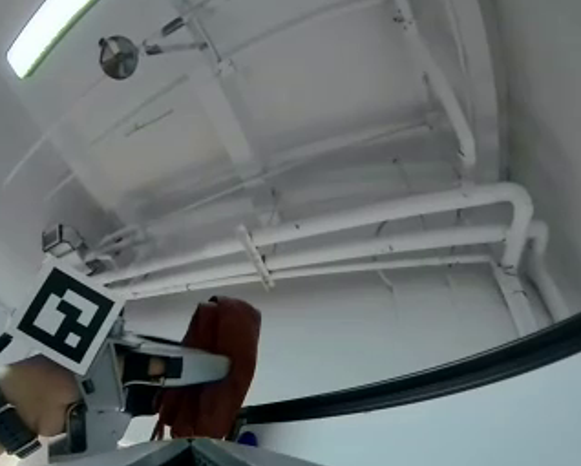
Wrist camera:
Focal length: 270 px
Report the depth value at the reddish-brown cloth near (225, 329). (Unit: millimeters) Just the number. 242
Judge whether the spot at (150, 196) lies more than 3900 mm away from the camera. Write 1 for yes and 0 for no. 0
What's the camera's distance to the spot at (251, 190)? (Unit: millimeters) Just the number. 2097
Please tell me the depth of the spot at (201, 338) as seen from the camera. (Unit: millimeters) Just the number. 236
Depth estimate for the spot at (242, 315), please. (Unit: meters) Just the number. 0.252
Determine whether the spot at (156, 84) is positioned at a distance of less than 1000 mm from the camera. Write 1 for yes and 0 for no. 0
